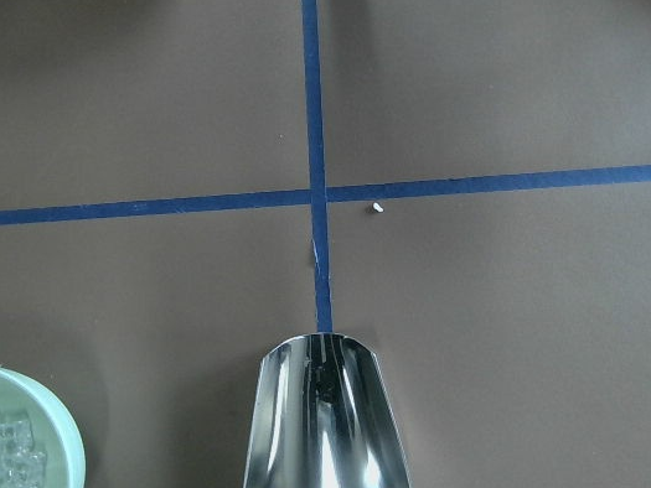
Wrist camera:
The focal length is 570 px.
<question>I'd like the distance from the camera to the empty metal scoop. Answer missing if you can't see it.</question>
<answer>13 in</answer>
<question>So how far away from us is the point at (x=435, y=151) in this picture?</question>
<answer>15 in</answer>
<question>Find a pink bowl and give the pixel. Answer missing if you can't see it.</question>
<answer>missing</answer>
